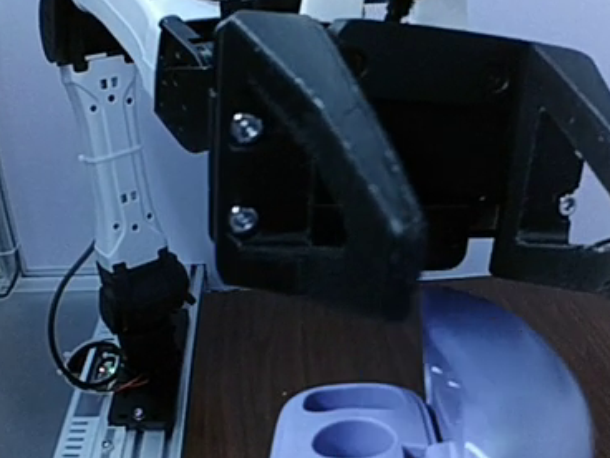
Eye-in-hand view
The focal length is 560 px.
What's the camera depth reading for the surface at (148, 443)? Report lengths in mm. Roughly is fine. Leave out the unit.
503
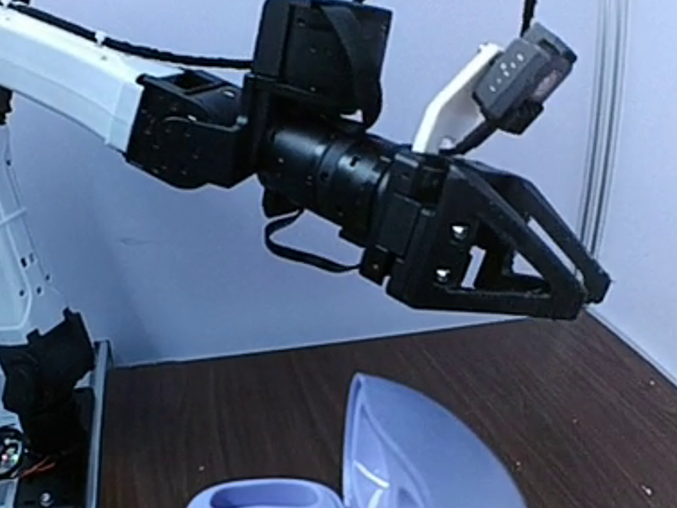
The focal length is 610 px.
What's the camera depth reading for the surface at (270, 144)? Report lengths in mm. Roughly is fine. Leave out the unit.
346
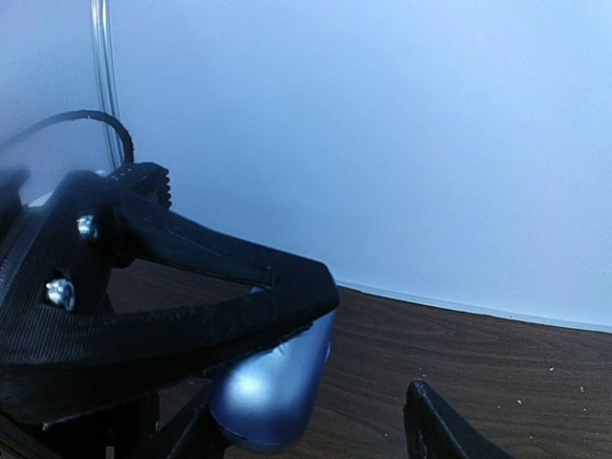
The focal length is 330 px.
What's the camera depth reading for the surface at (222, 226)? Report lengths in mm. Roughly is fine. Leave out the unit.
617
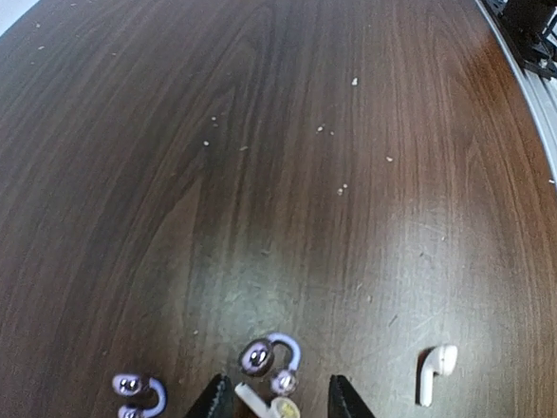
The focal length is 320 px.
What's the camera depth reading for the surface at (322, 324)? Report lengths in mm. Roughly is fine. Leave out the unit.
150
